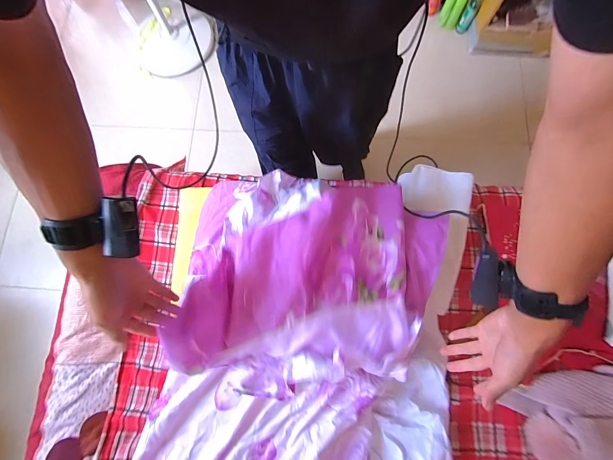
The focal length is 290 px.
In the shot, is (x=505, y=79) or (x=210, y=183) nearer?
(x=210, y=183)

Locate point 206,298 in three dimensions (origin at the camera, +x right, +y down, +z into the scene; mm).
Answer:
(-165, 112, 471)

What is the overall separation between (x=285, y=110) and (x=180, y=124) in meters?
1.095

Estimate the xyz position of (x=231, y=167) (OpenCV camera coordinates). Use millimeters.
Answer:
(-313, -260, 1197)

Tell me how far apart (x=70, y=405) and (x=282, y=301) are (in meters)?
0.632

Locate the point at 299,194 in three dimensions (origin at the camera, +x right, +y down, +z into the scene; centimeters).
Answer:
(-1.4, -7.2, 58.7)

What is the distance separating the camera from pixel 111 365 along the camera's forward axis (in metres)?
0.709

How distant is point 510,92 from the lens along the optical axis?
1423 millimetres

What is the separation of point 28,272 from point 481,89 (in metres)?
2.456

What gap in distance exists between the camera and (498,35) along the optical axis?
1.365m

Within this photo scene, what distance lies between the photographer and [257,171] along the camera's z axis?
1215 millimetres

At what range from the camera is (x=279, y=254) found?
1.667ft

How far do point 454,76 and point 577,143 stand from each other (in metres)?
1.655

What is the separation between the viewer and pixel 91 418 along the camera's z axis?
26.85 inches

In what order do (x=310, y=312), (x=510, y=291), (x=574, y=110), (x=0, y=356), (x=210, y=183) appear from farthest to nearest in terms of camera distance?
(x=0, y=356) → (x=210, y=183) → (x=310, y=312) → (x=510, y=291) → (x=574, y=110)

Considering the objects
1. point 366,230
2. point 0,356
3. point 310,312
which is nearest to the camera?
point 310,312

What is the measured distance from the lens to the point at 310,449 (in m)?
0.598

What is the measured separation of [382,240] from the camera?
551 millimetres

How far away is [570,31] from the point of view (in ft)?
0.571

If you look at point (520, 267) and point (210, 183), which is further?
point (210, 183)

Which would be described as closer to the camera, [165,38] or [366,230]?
[366,230]

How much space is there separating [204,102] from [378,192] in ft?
4.044

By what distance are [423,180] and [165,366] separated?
77.0cm
